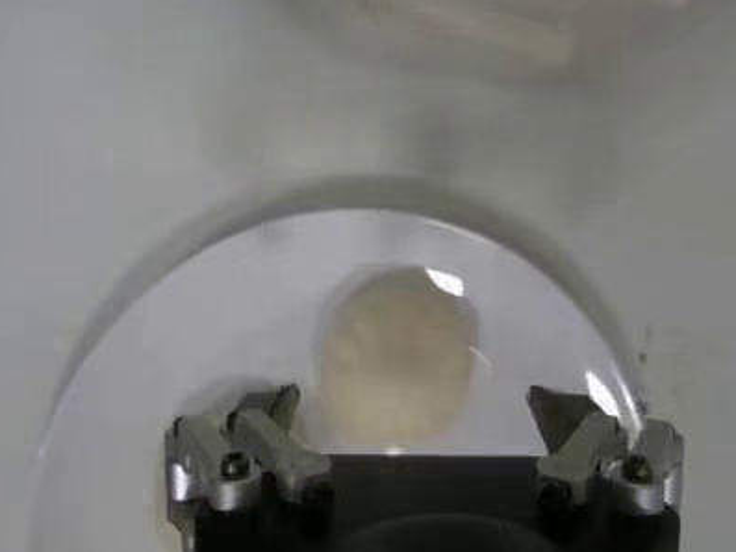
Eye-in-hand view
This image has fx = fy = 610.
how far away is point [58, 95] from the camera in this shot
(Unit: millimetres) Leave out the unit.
297
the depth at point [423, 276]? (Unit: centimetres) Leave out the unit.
29
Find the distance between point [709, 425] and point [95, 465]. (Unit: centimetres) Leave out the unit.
32
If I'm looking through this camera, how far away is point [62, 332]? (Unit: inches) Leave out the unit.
12
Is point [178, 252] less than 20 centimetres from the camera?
no
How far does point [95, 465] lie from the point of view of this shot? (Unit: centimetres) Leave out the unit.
29
